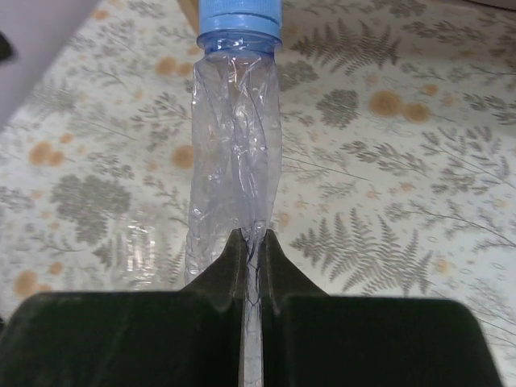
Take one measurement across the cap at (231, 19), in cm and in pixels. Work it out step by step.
True size ≈ 3.1 cm
Endpoints: (200, 19), (281, 19)
Apparent size = 281 − 200 = 81 px
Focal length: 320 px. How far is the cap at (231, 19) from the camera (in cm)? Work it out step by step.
Depth = focal length × true size ÷ apparent size = 320 × 3.1 ÷ 81 = 12.2 cm
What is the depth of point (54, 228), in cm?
48.5
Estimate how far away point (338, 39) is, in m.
0.47
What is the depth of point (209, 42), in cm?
12.1
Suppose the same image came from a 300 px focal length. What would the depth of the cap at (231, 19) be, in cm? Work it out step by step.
Depth = focal length × true size ÷ apparent size = 300 × 3.1 ÷ 81 = 11.5 cm
